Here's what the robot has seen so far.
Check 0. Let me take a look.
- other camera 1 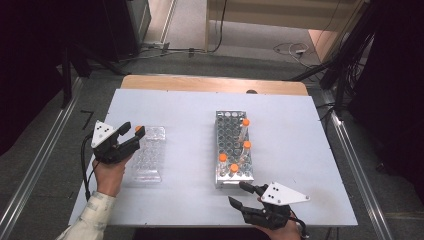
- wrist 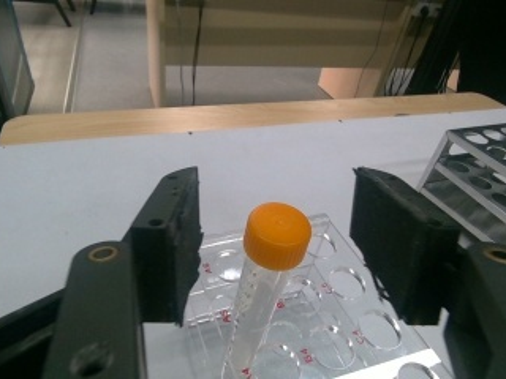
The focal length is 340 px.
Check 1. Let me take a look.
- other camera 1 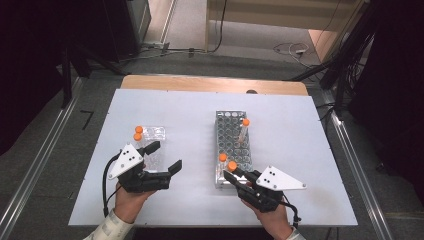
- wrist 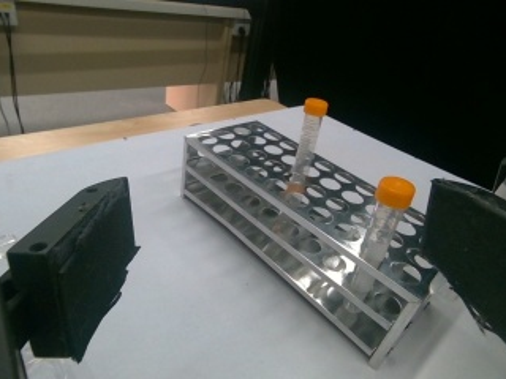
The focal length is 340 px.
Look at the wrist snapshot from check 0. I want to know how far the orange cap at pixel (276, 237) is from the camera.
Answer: It's about 0.104 m away.
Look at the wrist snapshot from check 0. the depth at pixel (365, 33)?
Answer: Estimated at 1.607 m.
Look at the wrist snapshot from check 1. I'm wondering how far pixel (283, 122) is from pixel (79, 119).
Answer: Looks like 1.691 m.
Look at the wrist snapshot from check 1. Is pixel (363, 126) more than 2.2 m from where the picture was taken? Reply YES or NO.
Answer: NO.
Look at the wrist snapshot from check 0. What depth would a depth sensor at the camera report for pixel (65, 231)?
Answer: Around 0.247 m.
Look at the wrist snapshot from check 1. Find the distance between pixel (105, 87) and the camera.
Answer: 1.523 m or so.
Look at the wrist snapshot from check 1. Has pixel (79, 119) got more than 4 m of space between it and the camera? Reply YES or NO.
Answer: NO.
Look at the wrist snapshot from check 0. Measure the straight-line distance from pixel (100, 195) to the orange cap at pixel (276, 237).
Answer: roughly 0.224 m
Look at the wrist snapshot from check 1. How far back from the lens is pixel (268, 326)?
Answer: I'd estimate 0.257 m.
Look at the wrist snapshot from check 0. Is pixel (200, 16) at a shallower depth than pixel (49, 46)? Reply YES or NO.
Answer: YES.
